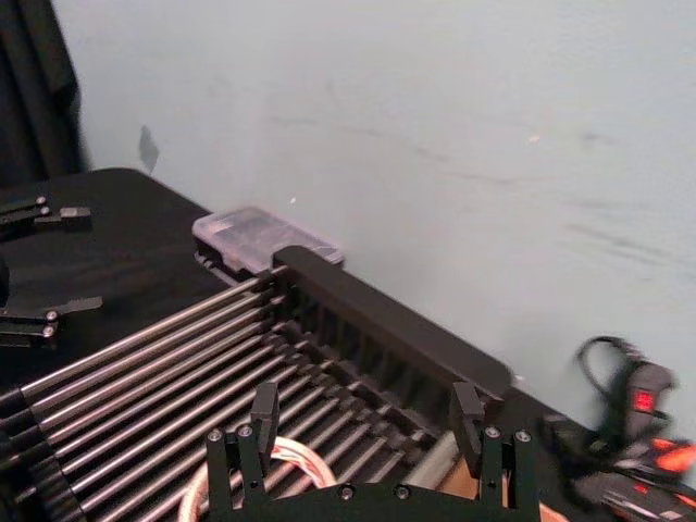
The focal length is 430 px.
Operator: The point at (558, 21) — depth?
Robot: Estimated at 10.1 inches.
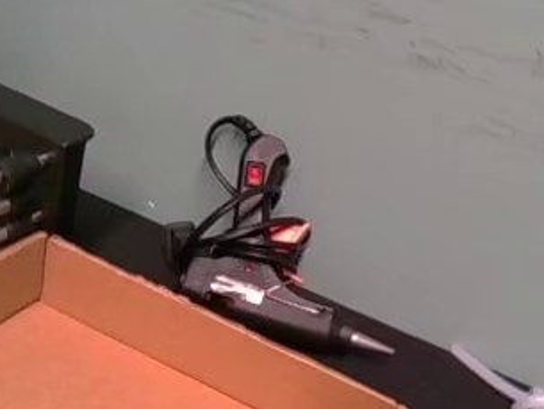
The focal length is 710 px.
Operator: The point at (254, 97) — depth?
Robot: Estimated at 16.6 inches.
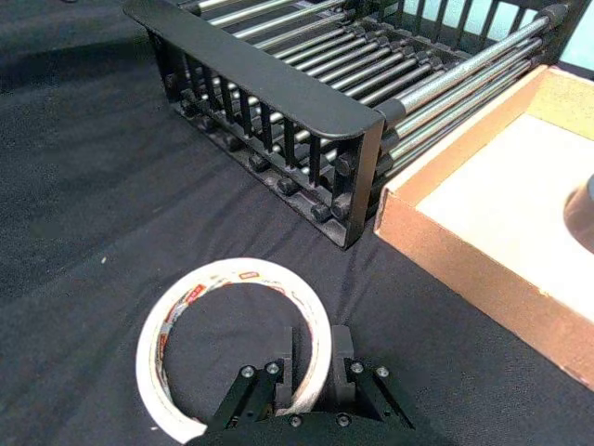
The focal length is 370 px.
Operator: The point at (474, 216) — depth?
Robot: Estimated at 9.2 inches.
